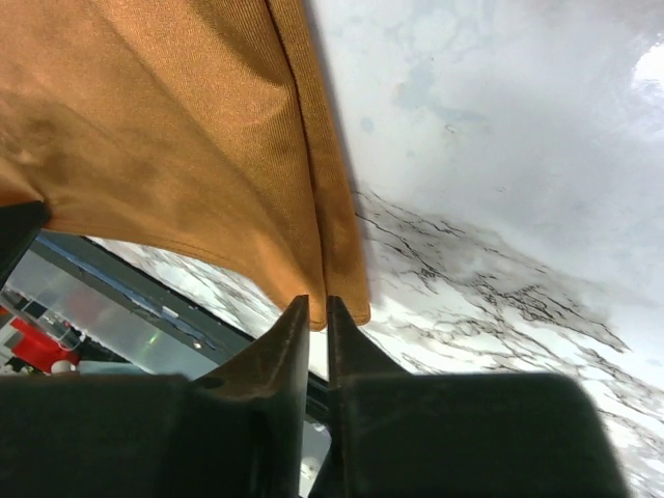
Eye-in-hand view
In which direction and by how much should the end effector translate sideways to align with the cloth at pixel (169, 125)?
5.2 cm to the left

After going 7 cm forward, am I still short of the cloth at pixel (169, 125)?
No

